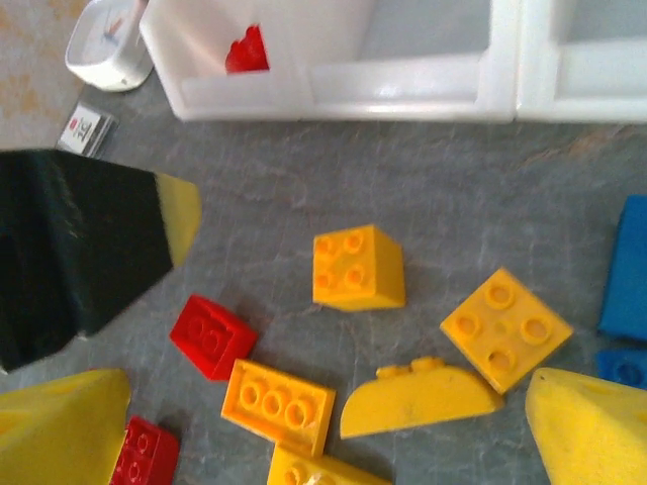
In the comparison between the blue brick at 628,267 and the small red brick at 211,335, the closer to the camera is the blue brick.
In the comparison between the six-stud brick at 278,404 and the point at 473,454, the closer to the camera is the point at 473,454.
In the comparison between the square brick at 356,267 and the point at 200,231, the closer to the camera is the square brick at 356,267.
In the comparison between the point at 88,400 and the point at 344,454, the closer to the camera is the point at 88,400.
